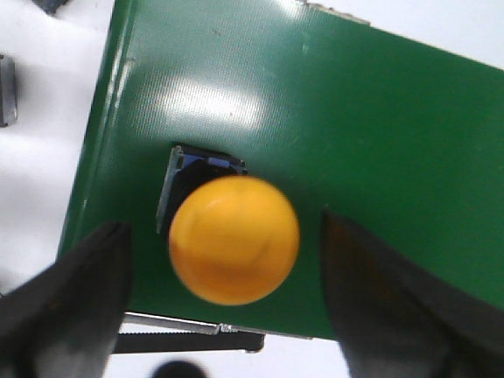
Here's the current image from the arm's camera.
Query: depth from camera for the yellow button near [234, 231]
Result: Roughly 137 mm.
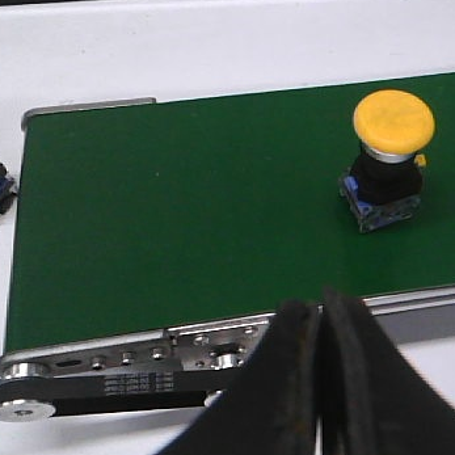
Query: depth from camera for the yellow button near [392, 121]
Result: Roughly 296 mm.
